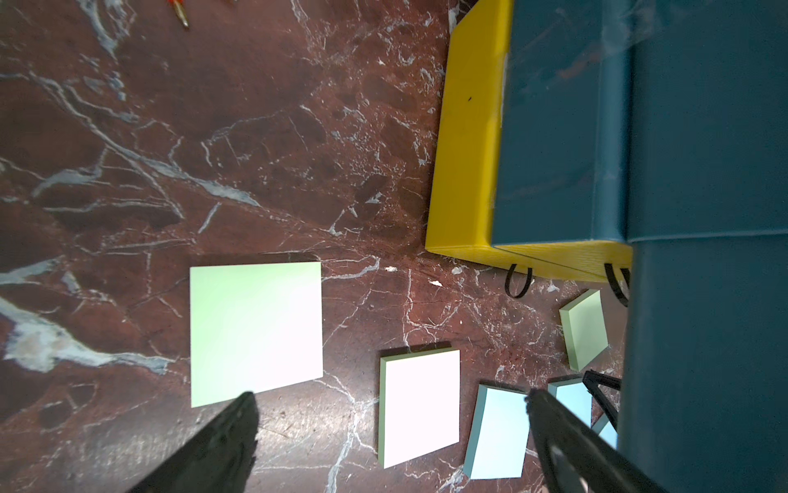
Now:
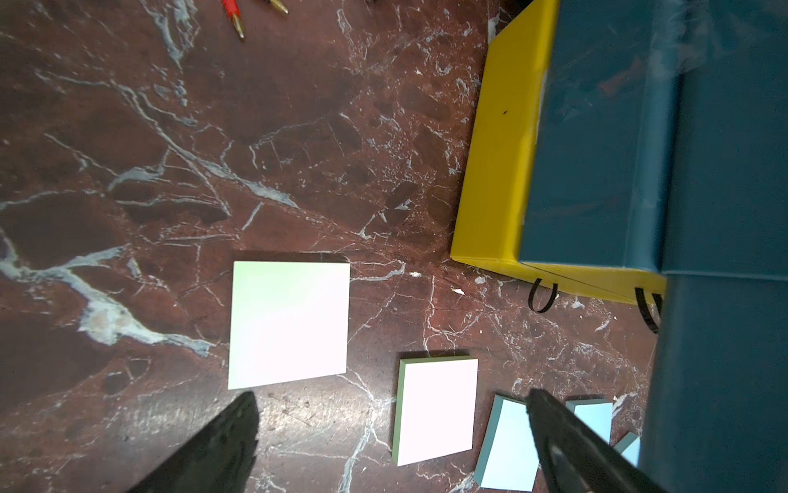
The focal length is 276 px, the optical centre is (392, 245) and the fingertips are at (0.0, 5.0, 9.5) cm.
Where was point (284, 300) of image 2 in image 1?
[250, 306]
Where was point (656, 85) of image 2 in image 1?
[610, 59]
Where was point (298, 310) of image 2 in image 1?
[267, 315]
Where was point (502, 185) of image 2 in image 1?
[471, 171]
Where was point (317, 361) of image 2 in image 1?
[291, 366]
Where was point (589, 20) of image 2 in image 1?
[544, 1]
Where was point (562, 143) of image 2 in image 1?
[526, 124]
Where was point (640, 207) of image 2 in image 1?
[604, 179]
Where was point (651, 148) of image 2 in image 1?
[610, 121]
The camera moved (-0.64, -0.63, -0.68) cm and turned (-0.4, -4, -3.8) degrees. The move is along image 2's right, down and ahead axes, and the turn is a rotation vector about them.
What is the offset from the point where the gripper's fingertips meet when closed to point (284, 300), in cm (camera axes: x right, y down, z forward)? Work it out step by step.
In image 1: (250, 306)
Lens distortion: small
Without the rotation = (250, 306) rotated by (0.4, 4, 3.8) degrees = (270, 293)
Shift in x = 270 - 284 = -14 px
Pixels from centre = 270 - 392 = -122 px
Depth = (focal length * move right - pixels from centre * move ahead) / shift = (276 * (-0.64) - (-122) * (-0.68)) / (-14) = (-176.64 - 82.96) / (-14) = -259.6 / (-14) = 18.5 cm
Right of the camera: about -7.3 cm
Down from the camera: about 3.5 cm
Offset = (right, down, depth) - fingertips = (-7.3, 3.5, 18.5) - (0.0, 5.0, 9.5) = (-7.3, -1.5, 9.0) cm
Between the fingers? no
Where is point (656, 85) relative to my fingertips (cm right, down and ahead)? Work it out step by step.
In image 1: (610, 59)
Lens distortion: small, but non-square pixels can throw off triangulation
Estimated depth: about 12.6 cm
Right of the camera: about 12.1 cm
Down from the camera: about -6.9 cm
Offset = (right, down, depth) - fingertips = (12.1, -6.9, 12.6) - (0.0, 5.0, 9.5) = (12.1, -11.9, 3.1) cm
Between the fingers? no
